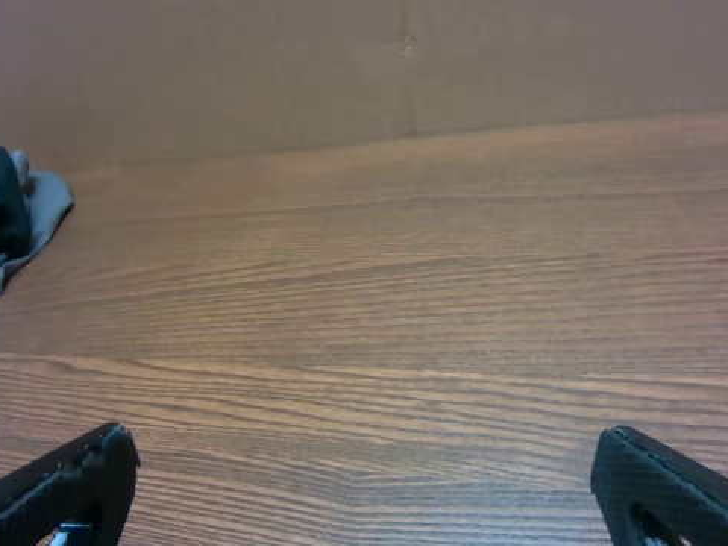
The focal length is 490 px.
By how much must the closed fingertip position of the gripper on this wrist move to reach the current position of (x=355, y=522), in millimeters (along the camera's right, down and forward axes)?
(-4, 91, 152)

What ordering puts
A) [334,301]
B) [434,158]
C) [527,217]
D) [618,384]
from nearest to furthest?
1. [618,384]
2. [334,301]
3. [527,217]
4. [434,158]

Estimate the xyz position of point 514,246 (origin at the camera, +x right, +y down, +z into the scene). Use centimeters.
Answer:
(12.3, -2.2, 40.2)

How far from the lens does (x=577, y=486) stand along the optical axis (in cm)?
24.0

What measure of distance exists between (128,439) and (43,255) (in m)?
0.553

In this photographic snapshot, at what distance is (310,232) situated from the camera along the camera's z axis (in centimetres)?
47.9

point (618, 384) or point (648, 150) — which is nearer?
point (618, 384)

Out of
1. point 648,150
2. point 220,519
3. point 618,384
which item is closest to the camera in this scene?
point 220,519

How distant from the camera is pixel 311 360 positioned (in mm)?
343

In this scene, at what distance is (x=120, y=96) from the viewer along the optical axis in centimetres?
65.8

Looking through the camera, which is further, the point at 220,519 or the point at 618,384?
the point at 618,384

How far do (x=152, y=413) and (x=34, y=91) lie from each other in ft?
1.924

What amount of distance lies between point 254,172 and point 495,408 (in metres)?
0.454

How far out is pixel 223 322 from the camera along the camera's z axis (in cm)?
39.3

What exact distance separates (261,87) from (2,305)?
0.374 m

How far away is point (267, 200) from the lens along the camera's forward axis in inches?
21.69

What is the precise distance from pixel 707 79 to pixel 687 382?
0.404m

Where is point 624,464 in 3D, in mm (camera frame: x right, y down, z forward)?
(45, 34, 85)

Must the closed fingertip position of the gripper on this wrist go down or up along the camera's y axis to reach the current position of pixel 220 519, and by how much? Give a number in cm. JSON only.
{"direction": "down", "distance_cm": 9.7}

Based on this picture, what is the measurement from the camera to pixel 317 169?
0.594 metres

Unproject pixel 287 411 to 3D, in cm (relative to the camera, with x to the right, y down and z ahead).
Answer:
(-4.8, 8.7, 31.0)

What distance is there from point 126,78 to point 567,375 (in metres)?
0.637

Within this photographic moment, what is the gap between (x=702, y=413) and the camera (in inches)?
10.16

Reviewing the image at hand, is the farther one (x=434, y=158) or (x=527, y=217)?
(x=434, y=158)

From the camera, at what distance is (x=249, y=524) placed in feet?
0.841

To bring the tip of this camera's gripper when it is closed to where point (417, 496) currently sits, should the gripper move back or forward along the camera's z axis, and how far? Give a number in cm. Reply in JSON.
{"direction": "forward", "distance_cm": 15.7}

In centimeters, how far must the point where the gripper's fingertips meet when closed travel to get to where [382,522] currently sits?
17.5
